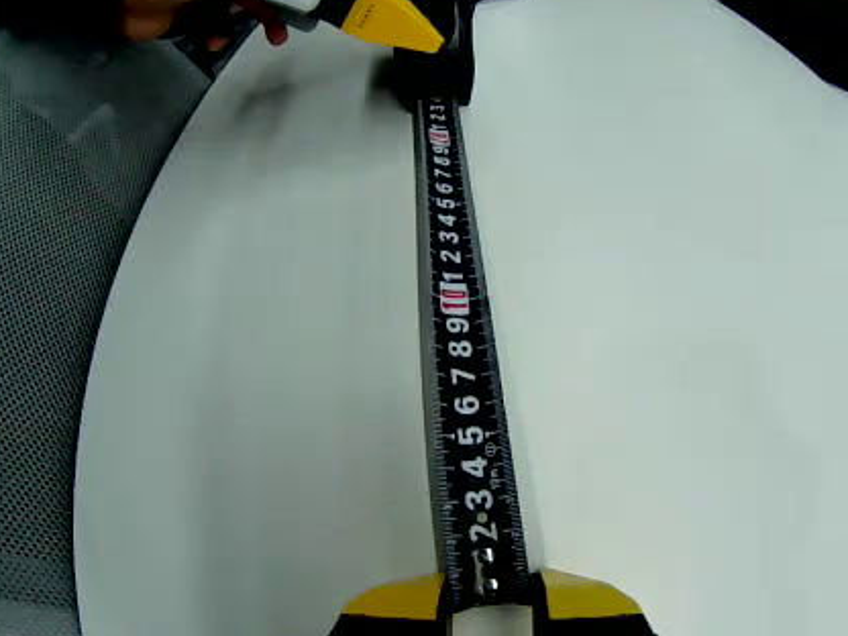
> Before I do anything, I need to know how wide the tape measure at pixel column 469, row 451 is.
24 mm, roughly.
